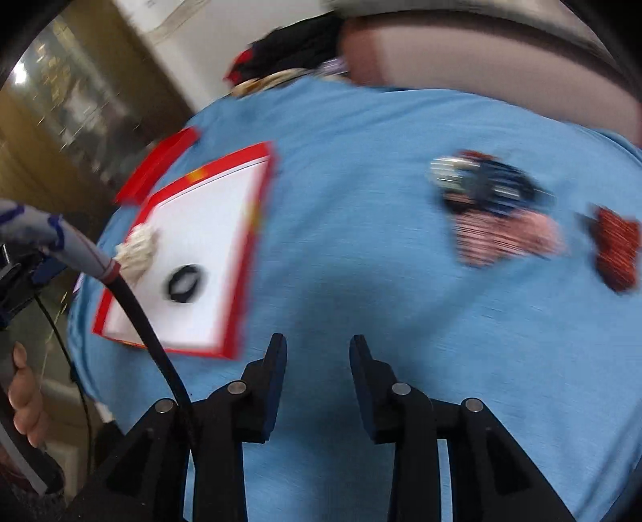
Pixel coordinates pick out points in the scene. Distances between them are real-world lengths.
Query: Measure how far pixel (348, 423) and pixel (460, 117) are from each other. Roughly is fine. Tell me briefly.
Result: About 38 centimetres apart.
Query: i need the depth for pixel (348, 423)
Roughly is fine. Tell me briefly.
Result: Its depth is about 13 centimetres.
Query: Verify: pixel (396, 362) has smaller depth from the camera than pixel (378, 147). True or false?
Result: true
